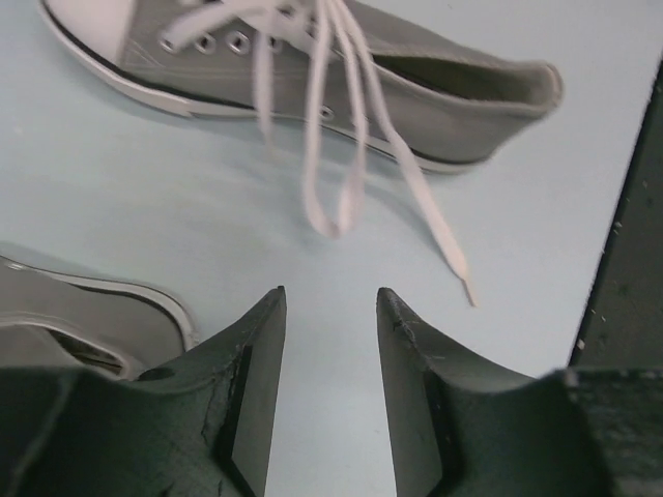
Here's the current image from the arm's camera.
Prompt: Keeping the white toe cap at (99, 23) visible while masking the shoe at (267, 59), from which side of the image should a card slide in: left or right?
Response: Right.

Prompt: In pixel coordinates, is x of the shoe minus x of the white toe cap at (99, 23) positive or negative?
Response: Positive.

